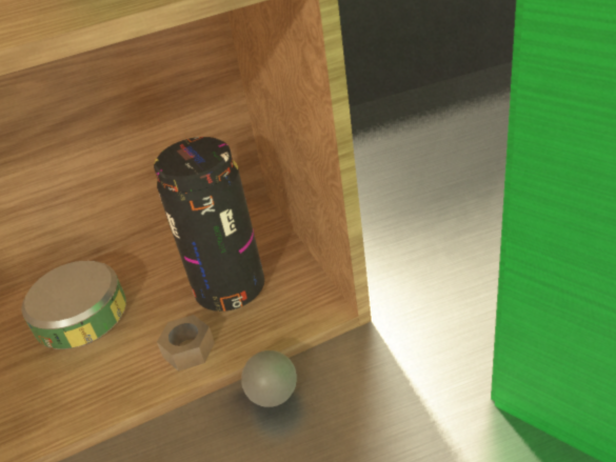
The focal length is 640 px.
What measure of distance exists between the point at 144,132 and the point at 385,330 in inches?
11.59

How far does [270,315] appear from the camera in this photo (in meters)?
0.564

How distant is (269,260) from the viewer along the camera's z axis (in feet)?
2.040

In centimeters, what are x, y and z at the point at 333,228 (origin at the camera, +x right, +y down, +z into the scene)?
(2.1, -0.2, 52.3)

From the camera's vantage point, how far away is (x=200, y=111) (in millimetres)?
624

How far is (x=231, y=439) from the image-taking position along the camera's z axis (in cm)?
48.6

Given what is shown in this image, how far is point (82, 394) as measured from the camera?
524 millimetres

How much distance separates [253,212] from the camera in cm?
68.7

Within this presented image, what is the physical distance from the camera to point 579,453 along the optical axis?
43.9 centimetres

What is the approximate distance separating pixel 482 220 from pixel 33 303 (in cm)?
43.3

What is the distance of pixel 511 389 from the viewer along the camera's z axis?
1.487 feet

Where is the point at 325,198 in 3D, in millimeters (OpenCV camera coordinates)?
(14, -26, 510)
